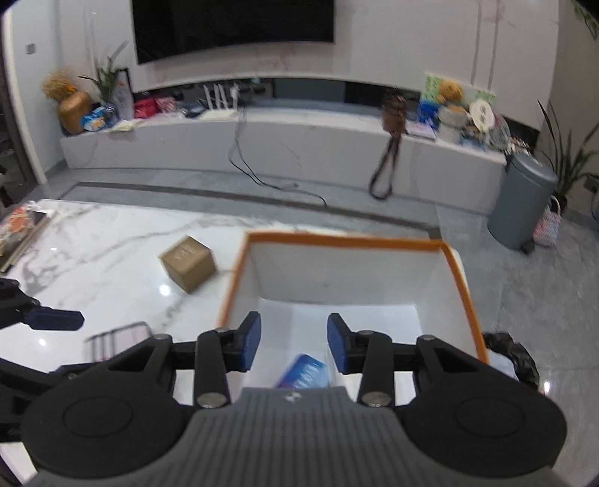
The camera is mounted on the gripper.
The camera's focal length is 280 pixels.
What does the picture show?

A black gripper reaches over an open white box with an orange rim on a marble-patterned table in a living room.

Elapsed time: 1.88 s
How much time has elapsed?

1.88 s

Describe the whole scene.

A black gripper is held above an open white box with a blue packet inside, next to a small brown box on a white marble-patterned table. Behind it, a long white ledge holds plants, a vase and assorted items beneath a dark wall-mounted screen. A grey bin and a green plant stand on the grey tiled floor to the right.

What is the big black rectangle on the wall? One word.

Television

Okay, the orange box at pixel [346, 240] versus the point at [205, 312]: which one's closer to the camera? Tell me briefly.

the orange box at pixel [346, 240]

